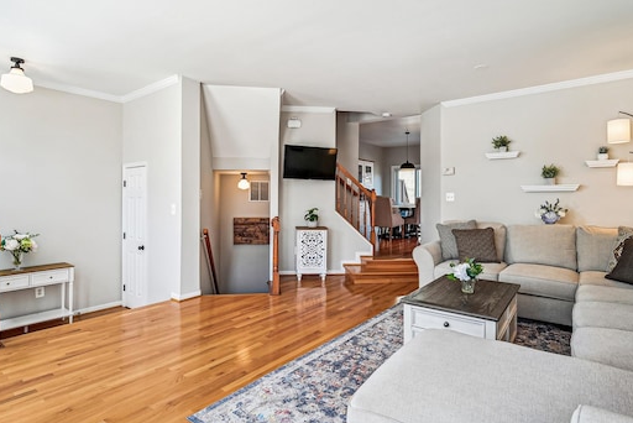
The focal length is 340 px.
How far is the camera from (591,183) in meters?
4.41

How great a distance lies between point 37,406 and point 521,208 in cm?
549

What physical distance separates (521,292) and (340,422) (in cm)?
263

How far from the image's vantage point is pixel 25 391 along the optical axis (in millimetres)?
2223

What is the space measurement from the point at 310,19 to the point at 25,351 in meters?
3.65

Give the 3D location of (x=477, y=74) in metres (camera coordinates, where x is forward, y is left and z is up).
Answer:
(4.18, -1.95, 1.66)

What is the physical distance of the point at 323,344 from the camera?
306 centimetres

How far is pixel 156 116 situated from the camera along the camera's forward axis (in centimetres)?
461

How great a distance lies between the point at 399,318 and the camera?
148 inches

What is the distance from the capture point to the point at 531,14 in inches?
111

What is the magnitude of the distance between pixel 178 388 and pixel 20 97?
434cm

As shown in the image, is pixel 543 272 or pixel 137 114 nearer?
pixel 543 272

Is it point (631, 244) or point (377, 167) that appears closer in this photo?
point (631, 244)

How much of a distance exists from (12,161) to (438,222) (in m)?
5.98

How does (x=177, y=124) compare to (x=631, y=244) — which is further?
(x=177, y=124)

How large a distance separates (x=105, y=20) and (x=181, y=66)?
1095 mm

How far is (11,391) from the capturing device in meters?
2.22

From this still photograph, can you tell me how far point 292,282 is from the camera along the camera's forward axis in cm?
538

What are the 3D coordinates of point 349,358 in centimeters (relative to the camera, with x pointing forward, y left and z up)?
(281, -26, -119)

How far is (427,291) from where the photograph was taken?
3026 millimetres

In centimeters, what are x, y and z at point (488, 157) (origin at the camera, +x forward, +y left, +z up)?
(499, -246, 78)

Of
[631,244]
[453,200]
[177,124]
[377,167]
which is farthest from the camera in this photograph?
[377,167]

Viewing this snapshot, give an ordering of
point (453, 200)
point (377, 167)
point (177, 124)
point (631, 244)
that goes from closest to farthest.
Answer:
1. point (631, 244)
2. point (177, 124)
3. point (453, 200)
4. point (377, 167)
